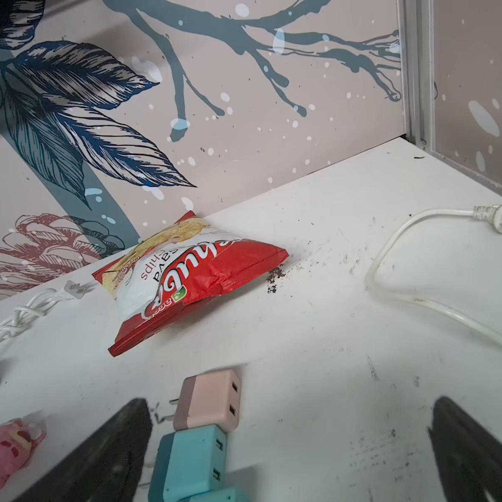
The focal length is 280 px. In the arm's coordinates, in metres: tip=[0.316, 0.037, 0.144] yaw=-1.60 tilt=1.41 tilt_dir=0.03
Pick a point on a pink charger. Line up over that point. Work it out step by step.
Pink charger: at (208, 403)
Going straight down, the gripper lands: below the picture
Offset right in the picture ≈ -0.100 m
Offset up in the picture ≈ 0.067 m
Picture right, in the arm's axes = (cos(yaw), sin(yaw)) = (cos(-1.60), sin(-1.60)) = (-0.029, -1.000)
Picture up, in the arm's axes = (-sin(yaw), cos(yaw)) = (1.000, -0.029)
Move = offset right × picture right + offset up × picture up = -0.100 × (-0.029, -1.000) + 0.067 × (1.000, -0.029) = (0.070, 0.098) m
Target = tip + move = (0.316, 0.037) + (0.070, 0.098) = (0.386, 0.135) m
Length of the move = √(0.070² + 0.098²) = 0.120 m
Lined up to begin with (within 0.02 m)? 0.120 ≥ 0.02, so no
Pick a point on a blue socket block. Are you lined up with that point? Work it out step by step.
Blue socket block: at (188, 473)
Going straight down, the gripper lands: below the picture
Offset right in the picture ≈ -0.106 m
Offset up in the picture ≈ 0.024 m
Picture right, in the arm's axes = (cos(yaw), sin(yaw)) = (cos(-1.60), sin(-1.60)) = (-0.029, -1.000)
Picture up, in the arm's axes = (-sin(yaw), cos(yaw)) = (1.000, -0.029)
Move = offset right × picture right + offset up × picture up = -0.106 × (-0.029, -1.000) + 0.024 × (1.000, -0.029) = (0.027, 0.105) m
Target = tip + move = (0.316, 0.037) + (0.027, 0.105) = (0.343, 0.142) m
Length of the move = √(0.027² + 0.105²) = 0.108 m
Lined up (within 0.02 m)? 0.108 ≥ 0.02, so no
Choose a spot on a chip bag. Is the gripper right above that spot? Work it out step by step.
Chip bag: at (194, 262)
Going straight down, the gripper lands: below the picture
Offset right in the picture ≈ -0.133 m
Offset up in the picture ≈ 0.203 m
Picture right, in the arm's axes = (cos(yaw), sin(yaw)) = (cos(-1.60), sin(-1.60)) = (-0.029, -1.000)
Picture up, in the arm's axes = (-sin(yaw), cos(yaw)) = (1.000, -0.029)
Move = offset right × picture right + offset up × picture up = -0.133 × (-0.029, -1.000) + 0.203 × (1.000, -0.029) = (0.207, 0.127) m
Target = tip + move = (0.316, 0.037) + (0.207, 0.127) = (0.523, 0.164) m
Length of the move = √(0.207² + 0.127²) = 0.243 m
Lined up (within 0.02 m)? 0.243 ≥ 0.02, so no
